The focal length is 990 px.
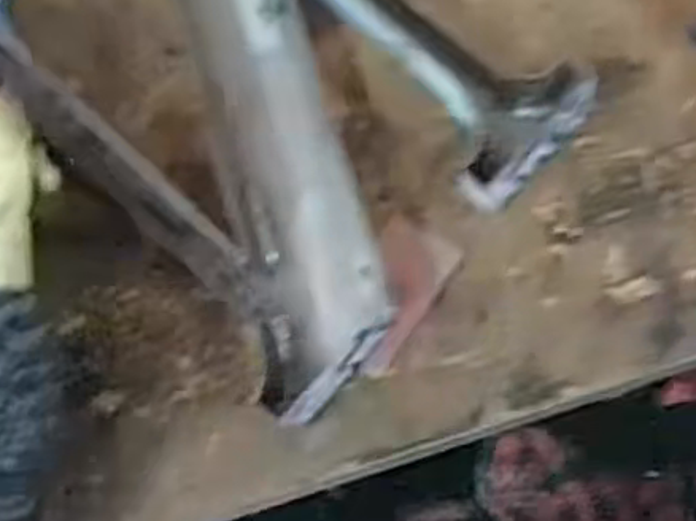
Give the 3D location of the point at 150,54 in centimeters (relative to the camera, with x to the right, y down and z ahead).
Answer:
(-6.3, -6.6, 33.6)

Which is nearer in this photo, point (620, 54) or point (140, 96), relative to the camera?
point (620, 54)

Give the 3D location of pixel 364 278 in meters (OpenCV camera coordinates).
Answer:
(0.006, 0.006, 0.304)

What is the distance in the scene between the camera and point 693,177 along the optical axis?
0.961 ft

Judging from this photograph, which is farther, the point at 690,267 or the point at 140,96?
the point at 140,96

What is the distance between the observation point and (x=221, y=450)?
1.007ft

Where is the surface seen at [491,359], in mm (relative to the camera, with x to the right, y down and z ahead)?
(44, 30, 296)

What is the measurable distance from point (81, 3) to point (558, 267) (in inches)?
7.05

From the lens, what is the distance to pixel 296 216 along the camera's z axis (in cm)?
31.3

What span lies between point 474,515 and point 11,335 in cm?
27.2

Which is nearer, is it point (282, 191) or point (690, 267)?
point (690, 267)

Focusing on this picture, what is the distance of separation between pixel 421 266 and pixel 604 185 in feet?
0.20

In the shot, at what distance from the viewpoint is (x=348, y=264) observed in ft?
1.00

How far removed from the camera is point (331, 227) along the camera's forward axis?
0.31m

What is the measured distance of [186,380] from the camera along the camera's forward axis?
0.31m

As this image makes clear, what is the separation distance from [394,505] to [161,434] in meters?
0.19

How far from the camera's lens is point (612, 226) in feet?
0.97

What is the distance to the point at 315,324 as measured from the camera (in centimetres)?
30.4

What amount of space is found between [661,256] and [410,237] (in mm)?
77

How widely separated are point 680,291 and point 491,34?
100 mm

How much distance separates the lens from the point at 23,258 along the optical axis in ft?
0.86
